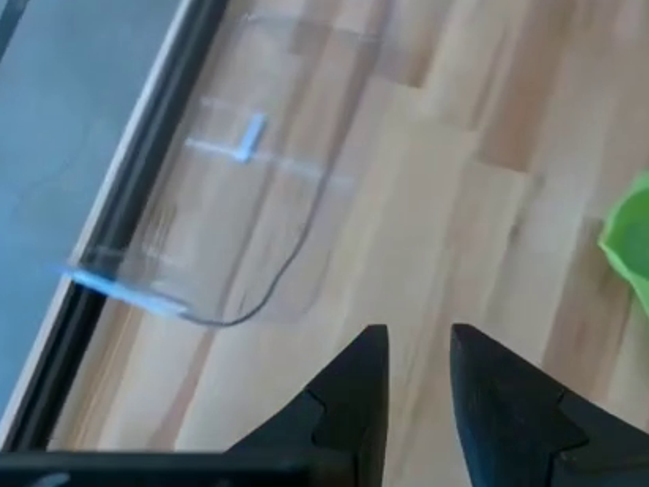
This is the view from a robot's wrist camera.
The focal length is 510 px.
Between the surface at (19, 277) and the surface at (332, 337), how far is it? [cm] Somewhere around 144.9 centimeters.
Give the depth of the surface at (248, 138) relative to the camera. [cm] The camera is 41.2 centimeters from the surface at (248, 138).
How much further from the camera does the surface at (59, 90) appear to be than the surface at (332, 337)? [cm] by 128.6 centimeters
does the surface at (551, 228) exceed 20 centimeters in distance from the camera Yep
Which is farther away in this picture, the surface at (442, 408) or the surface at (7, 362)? The farther one is the surface at (7, 362).
